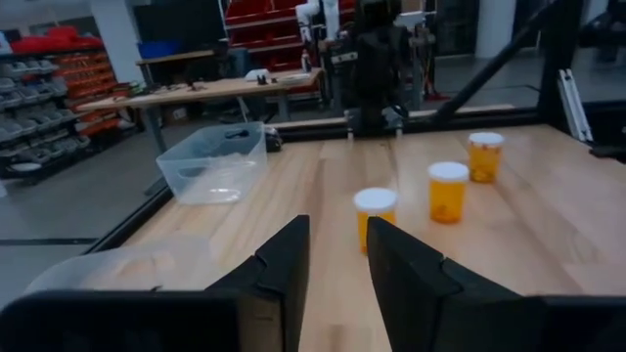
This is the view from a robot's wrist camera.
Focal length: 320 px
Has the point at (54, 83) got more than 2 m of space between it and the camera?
Yes

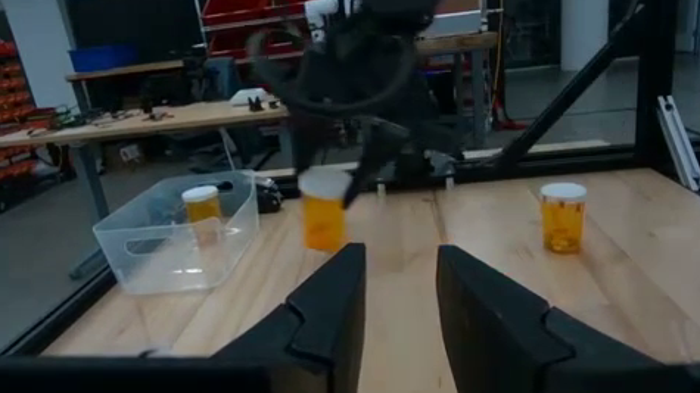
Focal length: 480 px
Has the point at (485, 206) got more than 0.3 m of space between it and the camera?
Yes

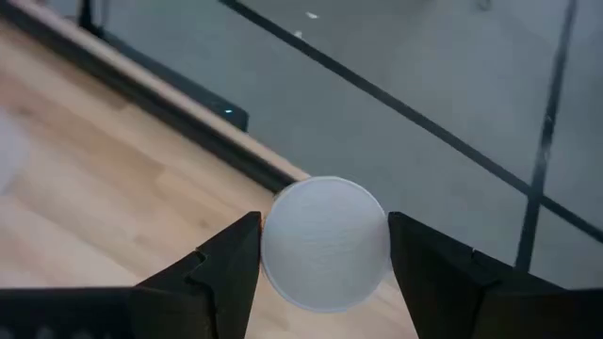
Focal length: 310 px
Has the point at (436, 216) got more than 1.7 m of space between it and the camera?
No

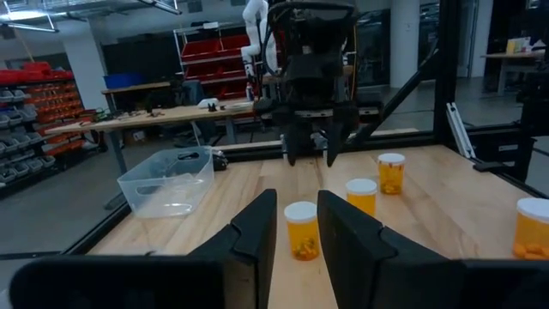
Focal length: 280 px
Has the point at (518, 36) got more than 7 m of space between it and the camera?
No

